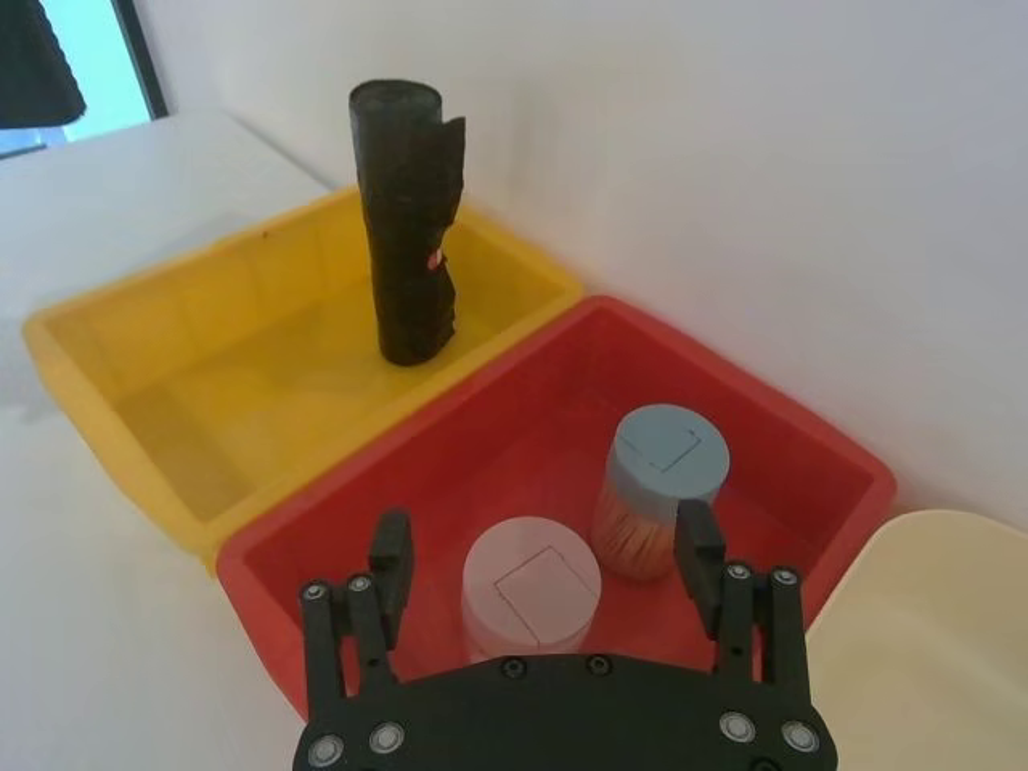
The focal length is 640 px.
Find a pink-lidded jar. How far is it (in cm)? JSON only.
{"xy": [530, 598], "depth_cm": 22.0}
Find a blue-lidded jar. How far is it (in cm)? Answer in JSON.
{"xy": [662, 490], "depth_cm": 25.5}
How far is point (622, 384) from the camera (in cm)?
37.1
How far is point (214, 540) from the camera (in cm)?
24.0
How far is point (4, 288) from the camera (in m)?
0.43
